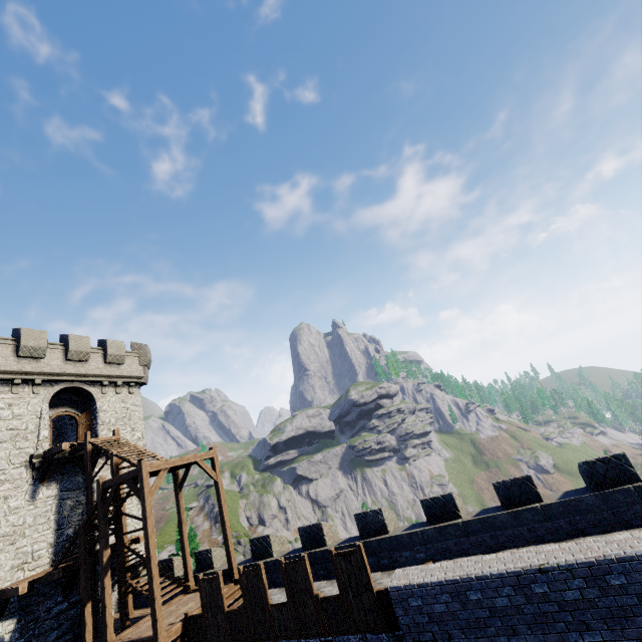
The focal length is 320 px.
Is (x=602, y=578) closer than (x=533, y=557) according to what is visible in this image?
Yes

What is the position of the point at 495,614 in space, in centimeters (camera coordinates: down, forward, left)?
(706, 773, -419)

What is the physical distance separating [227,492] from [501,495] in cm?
8247

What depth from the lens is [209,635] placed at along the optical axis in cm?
1170

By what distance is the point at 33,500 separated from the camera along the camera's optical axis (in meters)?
17.6

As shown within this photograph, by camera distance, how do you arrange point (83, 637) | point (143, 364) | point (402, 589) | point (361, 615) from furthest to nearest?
point (143, 364)
point (83, 637)
point (361, 615)
point (402, 589)

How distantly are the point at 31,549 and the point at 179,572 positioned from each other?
24.9ft

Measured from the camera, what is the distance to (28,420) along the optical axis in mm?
18922

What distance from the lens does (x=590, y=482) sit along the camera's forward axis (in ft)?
34.8

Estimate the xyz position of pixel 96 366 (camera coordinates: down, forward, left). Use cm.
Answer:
(329, 2314, 1616)

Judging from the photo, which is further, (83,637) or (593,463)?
(83,637)

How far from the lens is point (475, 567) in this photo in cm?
834

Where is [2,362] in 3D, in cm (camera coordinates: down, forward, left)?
(242, 1866, 1851)

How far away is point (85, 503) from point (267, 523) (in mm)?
65076

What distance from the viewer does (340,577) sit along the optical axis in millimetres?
9969

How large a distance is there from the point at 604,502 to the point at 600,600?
4.43 m

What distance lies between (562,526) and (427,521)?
14.4 feet

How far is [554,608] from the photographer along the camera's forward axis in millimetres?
7258

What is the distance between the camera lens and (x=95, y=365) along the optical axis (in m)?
23.1

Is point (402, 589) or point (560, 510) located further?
point (560, 510)

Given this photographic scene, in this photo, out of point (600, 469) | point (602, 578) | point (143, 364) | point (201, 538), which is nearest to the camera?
point (602, 578)

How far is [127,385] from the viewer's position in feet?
82.1

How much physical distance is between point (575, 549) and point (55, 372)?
26700mm
